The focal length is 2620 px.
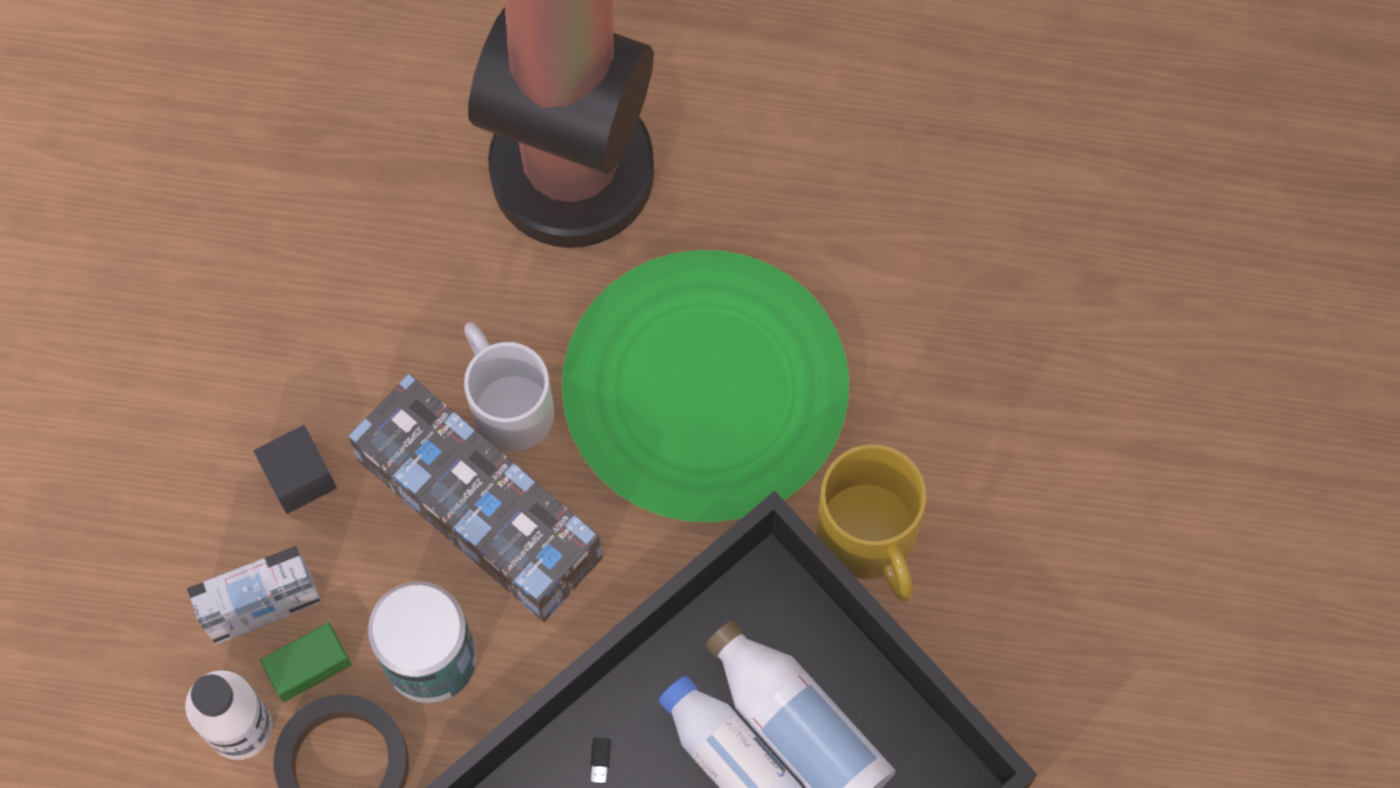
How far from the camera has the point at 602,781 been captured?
2.058 m

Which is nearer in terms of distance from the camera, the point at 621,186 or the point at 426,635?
the point at 426,635

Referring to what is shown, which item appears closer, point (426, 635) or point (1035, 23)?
point (426, 635)

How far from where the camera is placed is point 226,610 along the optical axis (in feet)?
6.686

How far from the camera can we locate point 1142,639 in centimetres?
210.2

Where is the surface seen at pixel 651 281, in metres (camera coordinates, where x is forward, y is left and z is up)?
(2.187, 0.040, 0.094)

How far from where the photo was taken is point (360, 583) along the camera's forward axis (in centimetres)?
212.0

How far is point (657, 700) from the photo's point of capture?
6.842 feet

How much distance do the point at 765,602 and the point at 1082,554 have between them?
0.855 ft

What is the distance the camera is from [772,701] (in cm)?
202.5

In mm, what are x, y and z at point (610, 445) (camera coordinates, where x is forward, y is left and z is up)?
(2144, 73, -42)

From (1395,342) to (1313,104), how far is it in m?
0.223

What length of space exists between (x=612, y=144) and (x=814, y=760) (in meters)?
0.502

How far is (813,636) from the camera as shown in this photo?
210.1cm

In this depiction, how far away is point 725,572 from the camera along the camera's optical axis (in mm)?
2117

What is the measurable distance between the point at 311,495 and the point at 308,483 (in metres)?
0.031
